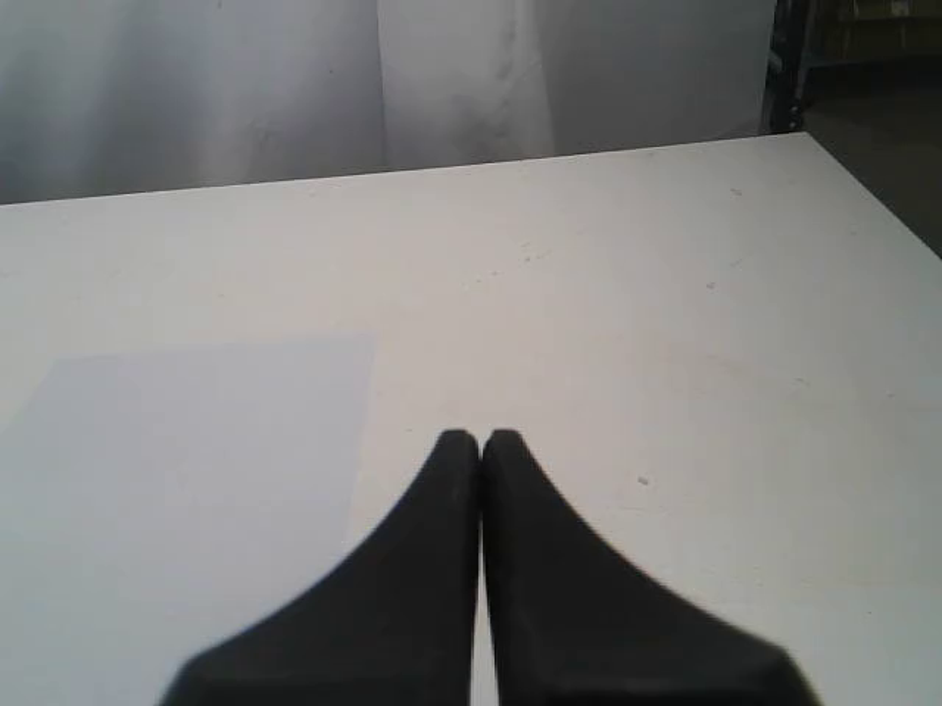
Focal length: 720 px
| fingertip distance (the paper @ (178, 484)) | 29.3 centimeters |
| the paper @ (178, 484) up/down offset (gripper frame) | down: 13.2 centimeters |
